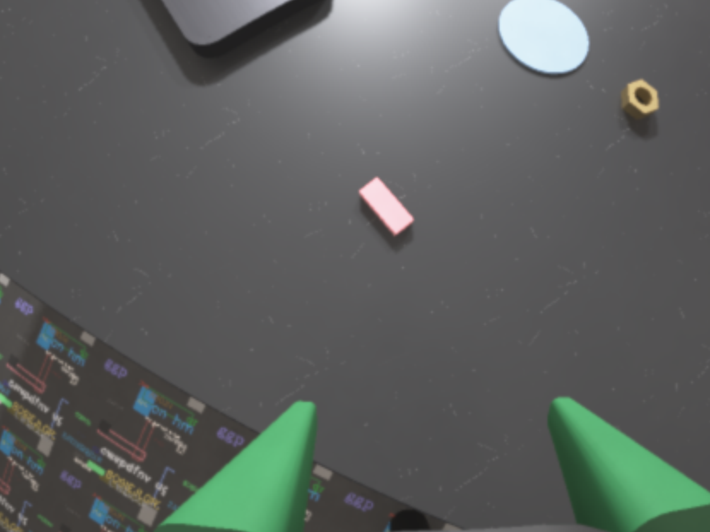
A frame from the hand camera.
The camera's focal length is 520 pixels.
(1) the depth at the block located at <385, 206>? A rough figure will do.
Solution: approximately 421 mm
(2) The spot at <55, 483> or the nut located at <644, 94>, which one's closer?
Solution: the nut located at <644, 94>
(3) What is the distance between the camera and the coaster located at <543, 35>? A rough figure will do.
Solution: approximately 451 mm
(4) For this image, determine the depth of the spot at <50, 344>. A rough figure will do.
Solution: approximately 1163 mm
